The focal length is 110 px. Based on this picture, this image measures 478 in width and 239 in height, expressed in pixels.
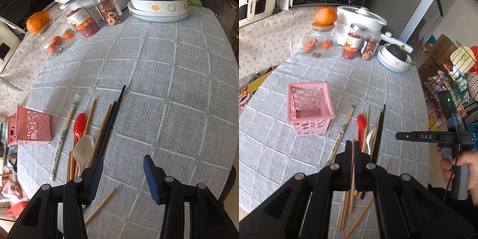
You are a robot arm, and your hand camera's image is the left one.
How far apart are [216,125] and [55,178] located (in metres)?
0.342

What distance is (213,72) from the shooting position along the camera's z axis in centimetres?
13.9

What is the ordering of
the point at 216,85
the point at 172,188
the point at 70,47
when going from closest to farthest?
1. the point at 172,188
2. the point at 216,85
3. the point at 70,47

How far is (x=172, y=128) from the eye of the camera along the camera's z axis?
0.153m

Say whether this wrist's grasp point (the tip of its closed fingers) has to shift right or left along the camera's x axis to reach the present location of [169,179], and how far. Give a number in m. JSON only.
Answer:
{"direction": "right", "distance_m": 0.031}

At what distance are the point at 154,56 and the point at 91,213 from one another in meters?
0.334

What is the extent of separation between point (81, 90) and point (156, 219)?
285 mm

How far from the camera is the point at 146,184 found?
0.148m

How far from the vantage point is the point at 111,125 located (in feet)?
0.604

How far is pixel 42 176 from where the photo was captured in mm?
229

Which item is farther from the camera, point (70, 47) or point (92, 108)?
point (70, 47)

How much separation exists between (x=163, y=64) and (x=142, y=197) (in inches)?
9.03

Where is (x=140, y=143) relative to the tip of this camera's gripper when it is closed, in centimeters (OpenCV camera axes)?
(2.6, -1.2, 3.9)

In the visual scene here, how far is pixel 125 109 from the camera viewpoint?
0.183 meters

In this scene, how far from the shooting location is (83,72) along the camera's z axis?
23.6 cm

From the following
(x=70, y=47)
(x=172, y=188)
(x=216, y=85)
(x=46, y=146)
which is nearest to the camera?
(x=172, y=188)

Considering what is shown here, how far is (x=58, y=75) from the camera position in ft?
0.892

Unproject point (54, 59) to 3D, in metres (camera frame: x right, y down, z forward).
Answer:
(-0.231, -0.219, 0.312)

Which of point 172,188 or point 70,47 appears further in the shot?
point 70,47

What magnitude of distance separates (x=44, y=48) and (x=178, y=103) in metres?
0.420

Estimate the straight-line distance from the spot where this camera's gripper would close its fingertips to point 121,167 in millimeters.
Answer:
50

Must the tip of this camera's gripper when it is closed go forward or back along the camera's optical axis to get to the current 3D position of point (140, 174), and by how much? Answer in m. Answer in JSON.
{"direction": "forward", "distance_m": 0.029}

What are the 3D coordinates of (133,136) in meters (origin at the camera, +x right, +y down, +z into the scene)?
(0.021, 0.026, 0.170)

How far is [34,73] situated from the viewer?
1.503 feet

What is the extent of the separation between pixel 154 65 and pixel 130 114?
0.102m

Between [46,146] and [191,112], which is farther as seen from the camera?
[46,146]

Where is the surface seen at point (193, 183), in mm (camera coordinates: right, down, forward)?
(111, 92, 122)
